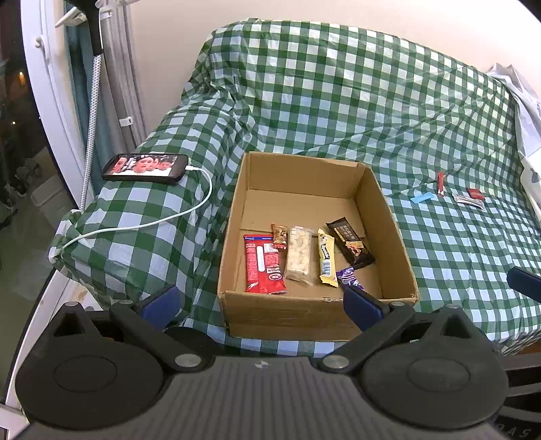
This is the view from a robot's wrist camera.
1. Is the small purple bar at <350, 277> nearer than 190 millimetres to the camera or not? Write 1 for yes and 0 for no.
0
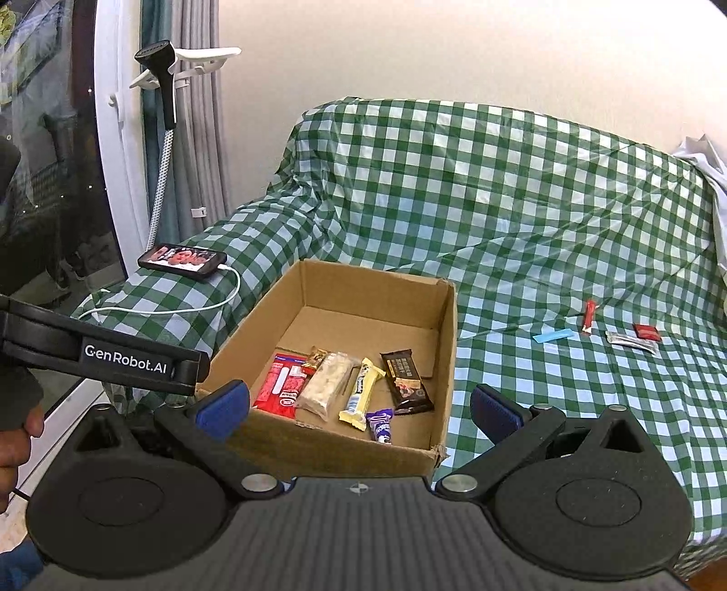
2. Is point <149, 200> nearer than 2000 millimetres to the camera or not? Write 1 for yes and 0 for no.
1
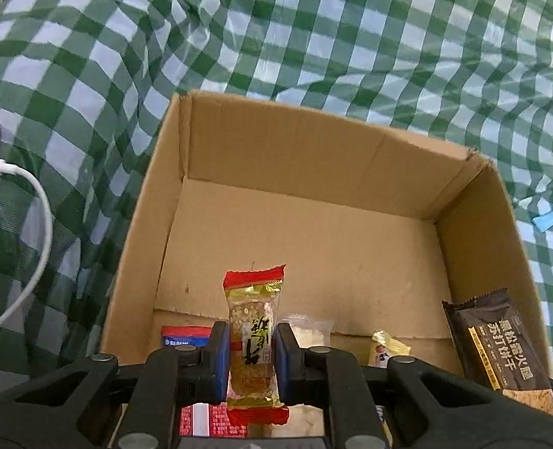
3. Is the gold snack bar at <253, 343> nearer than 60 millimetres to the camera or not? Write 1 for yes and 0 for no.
0
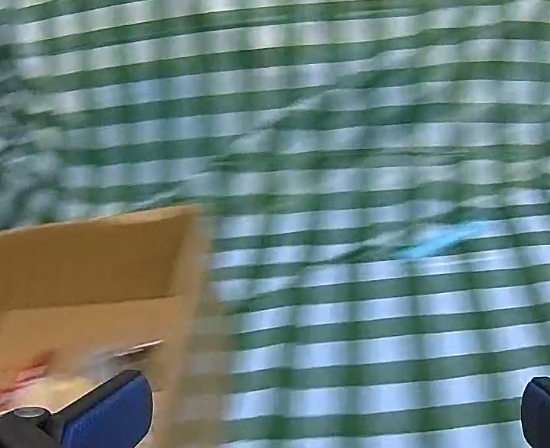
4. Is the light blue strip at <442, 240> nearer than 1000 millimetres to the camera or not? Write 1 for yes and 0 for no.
1
